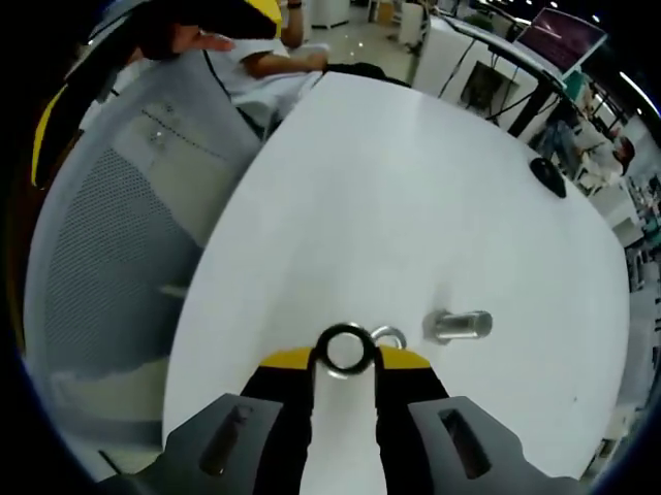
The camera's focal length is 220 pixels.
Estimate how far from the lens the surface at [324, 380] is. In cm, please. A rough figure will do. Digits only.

16

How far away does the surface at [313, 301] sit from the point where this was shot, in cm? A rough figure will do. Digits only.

18

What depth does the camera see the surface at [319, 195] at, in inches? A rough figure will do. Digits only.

8

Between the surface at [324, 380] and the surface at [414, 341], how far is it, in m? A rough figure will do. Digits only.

0.08

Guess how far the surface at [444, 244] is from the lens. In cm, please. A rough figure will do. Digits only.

20

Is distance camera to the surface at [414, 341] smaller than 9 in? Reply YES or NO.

YES

